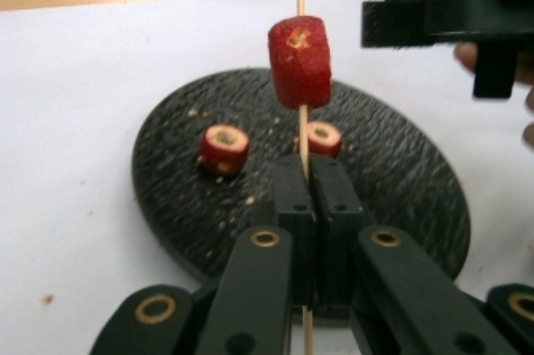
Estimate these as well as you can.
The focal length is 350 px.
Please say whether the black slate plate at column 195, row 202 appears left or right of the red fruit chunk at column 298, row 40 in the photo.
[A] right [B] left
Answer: [B] left
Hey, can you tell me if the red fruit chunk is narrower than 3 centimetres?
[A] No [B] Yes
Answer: [B] Yes
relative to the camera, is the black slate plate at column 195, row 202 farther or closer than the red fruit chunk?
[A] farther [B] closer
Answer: [A] farther
